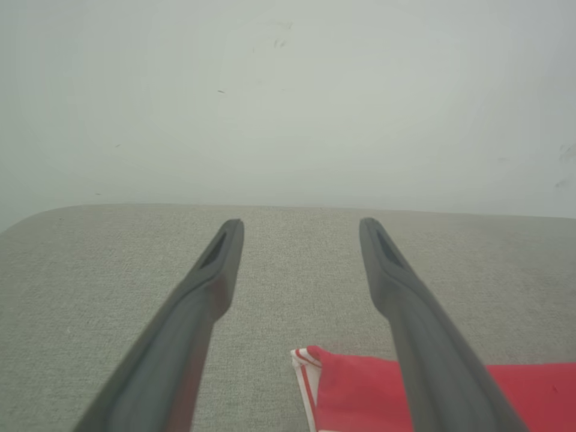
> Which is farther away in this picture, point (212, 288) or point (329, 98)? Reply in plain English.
Comparing how far point (212, 288) and point (329, 98) are from the camera, the farther is point (329, 98).
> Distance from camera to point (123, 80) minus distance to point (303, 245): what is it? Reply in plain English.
Behind point (303, 245), at a greater camera distance, sits point (123, 80), by 155 mm.
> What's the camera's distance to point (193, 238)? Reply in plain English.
The camera is separated from point (193, 238) by 410 mm.
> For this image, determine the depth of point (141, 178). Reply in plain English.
Seen from the camera, point (141, 178) lies at a depth of 656 mm.
